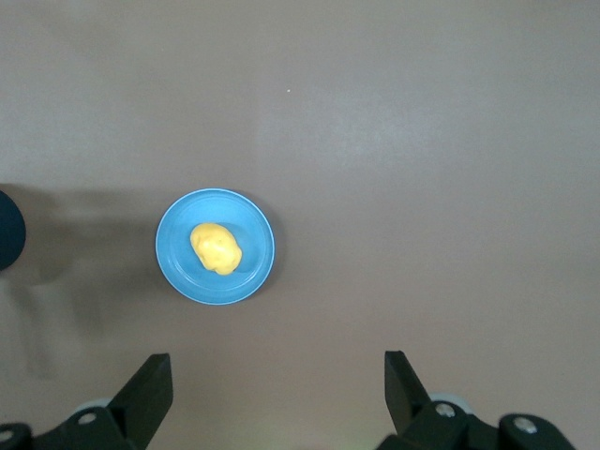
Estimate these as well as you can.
How should I move, left or right, to get my gripper in line with the potato?

The potato? left.

How far is the potato in front of your fingers, counting only the direction they point (cm)?

About 41cm, forward only.

